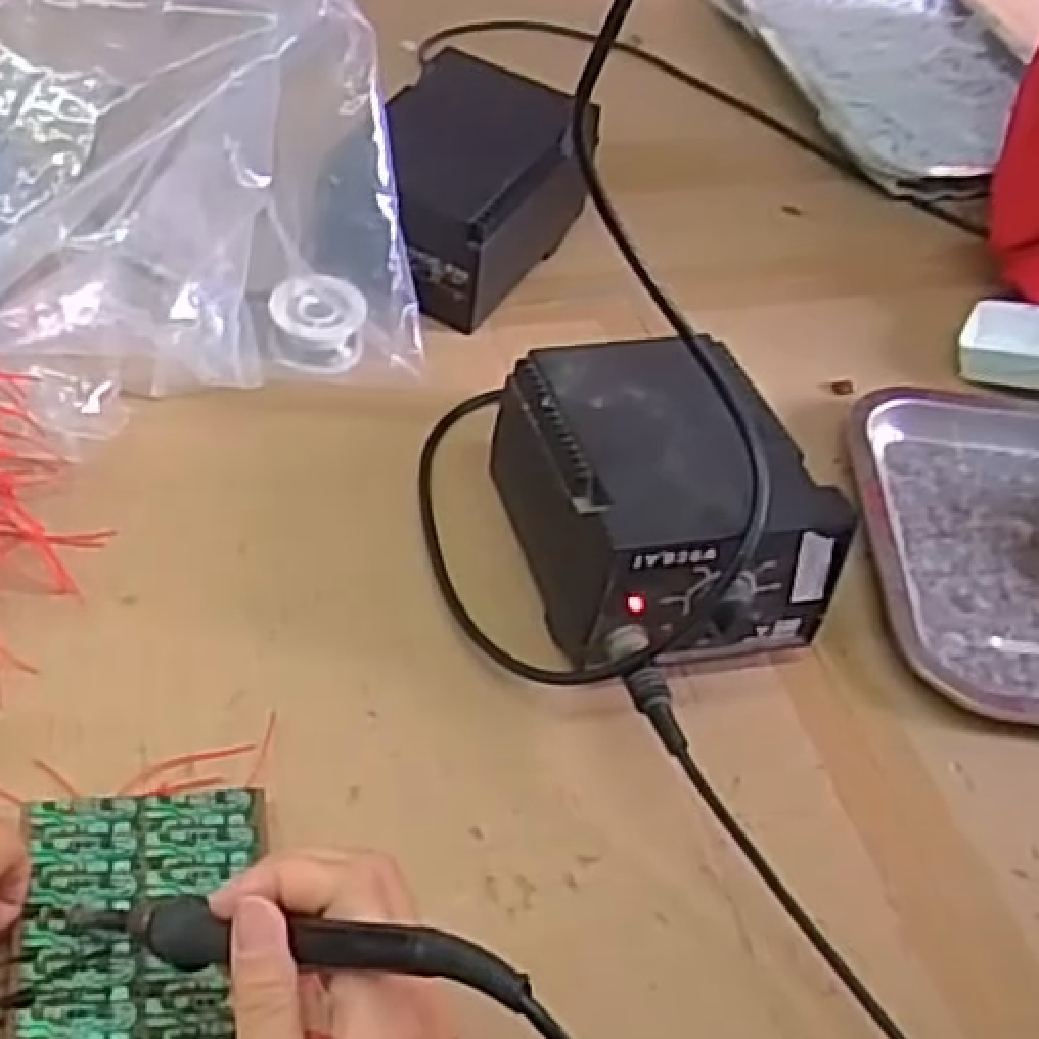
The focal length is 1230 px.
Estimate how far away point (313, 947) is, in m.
0.363
